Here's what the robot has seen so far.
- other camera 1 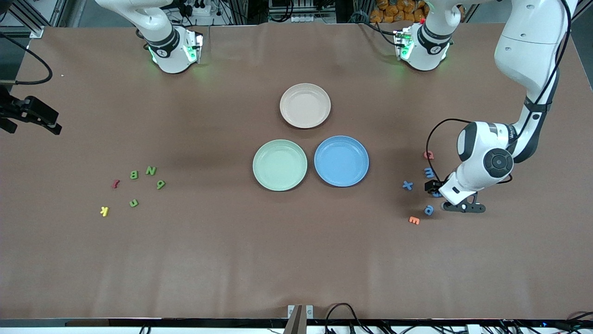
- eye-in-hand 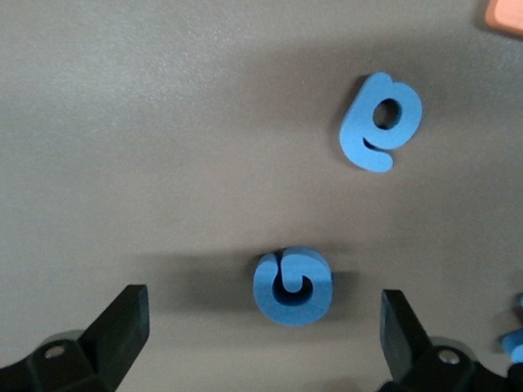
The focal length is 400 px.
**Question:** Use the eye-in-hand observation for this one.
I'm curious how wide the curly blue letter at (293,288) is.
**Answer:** Maybe 32 mm.

